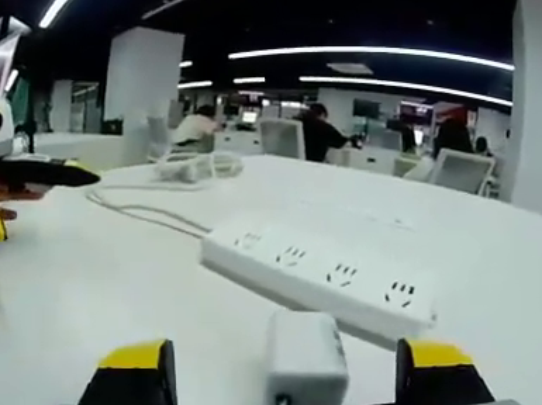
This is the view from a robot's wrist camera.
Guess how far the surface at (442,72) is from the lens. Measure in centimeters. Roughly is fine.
The z-distance from the camera to the surface at (442,72) is 443 centimeters.
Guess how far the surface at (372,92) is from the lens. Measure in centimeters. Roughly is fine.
The z-distance from the camera to the surface at (372,92) is 506 centimeters.
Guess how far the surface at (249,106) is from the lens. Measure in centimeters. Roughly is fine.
The z-distance from the camera to the surface at (249,106) is 544 centimeters.
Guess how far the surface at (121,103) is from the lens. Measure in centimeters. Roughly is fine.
The z-distance from the camera to the surface at (121,103) is 423 centimeters.
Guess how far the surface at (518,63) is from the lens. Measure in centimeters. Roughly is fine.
The z-distance from the camera to the surface at (518,63) is 200 centimeters.
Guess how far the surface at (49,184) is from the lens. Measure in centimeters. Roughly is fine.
The z-distance from the camera to the surface at (49,184) is 28 centimeters.
